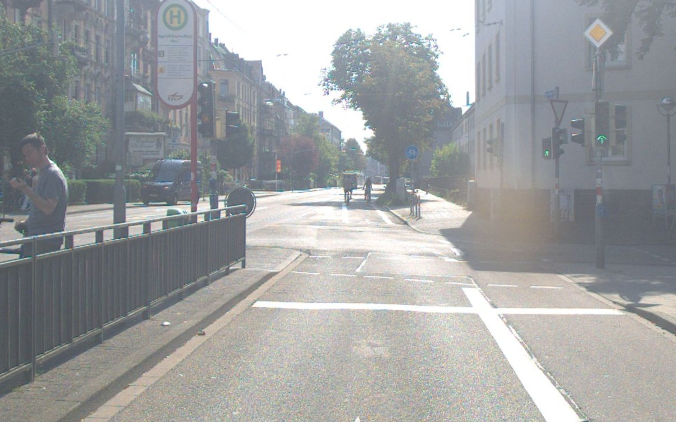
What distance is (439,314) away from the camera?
10.6 m

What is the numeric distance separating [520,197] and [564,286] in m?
16.4

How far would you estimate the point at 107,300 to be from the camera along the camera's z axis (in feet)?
25.8

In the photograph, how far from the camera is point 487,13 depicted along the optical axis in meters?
35.8

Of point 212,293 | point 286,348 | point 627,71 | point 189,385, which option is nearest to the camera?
point 189,385

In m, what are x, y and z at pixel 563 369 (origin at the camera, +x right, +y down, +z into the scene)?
(1.93, 1.29, 7.51)

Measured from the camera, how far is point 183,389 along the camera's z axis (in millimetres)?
6934

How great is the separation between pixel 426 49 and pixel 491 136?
35452 mm

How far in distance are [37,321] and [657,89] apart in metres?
25.1

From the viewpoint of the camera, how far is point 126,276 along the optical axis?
8.44m

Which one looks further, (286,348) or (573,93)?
(573,93)

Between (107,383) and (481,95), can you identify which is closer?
(107,383)

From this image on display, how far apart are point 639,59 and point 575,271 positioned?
383 inches

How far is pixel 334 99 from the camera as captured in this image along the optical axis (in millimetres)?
72293

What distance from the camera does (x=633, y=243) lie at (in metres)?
23.0

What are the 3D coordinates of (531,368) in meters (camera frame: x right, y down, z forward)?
(1.65, 1.29, 7.53)

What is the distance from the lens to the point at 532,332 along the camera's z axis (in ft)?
30.9

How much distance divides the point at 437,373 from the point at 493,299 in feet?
16.4

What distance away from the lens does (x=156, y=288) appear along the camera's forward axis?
9381mm

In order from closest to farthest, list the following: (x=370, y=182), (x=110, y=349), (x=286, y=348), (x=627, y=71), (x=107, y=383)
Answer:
(x=107, y=383), (x=110, y=349), (x=286, y=348), (x=627, y=71), (x=370, y=182)

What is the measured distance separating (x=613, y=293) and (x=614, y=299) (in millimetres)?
488

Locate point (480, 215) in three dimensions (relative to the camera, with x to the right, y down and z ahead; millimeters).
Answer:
(5509, 181, 34000)

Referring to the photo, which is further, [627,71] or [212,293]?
[627,71]
